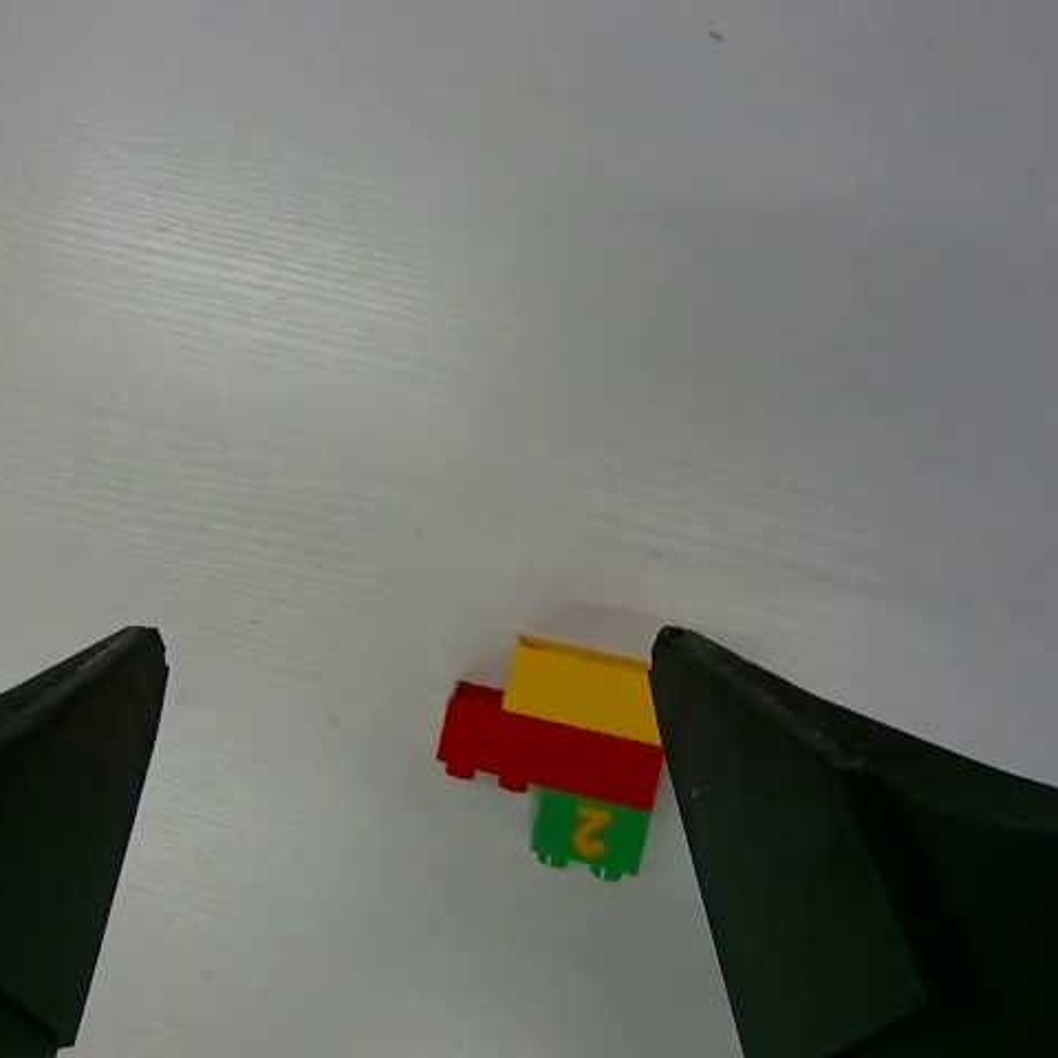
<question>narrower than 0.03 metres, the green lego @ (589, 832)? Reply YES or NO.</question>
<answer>YES</answer>
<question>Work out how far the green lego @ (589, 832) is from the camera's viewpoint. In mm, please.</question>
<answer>around 245 millimetres</answer>
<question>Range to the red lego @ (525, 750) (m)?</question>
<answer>around 0.248 metres</answer>
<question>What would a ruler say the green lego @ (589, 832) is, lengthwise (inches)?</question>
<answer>around 1.2 inches</answer>
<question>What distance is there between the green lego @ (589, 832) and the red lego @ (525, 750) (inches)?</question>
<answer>around 1.1 inches</answer>
